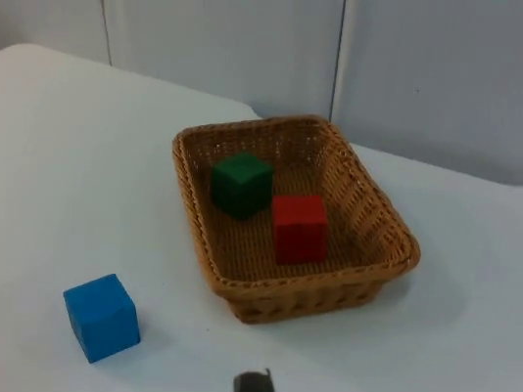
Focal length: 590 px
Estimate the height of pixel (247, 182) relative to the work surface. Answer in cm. ~6.0 cm
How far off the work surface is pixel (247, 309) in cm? ~2.7 cm
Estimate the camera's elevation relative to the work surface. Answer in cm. ~41.6 cm
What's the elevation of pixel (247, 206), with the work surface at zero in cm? ~2.7 cm
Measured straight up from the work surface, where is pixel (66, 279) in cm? ~0.0 cm
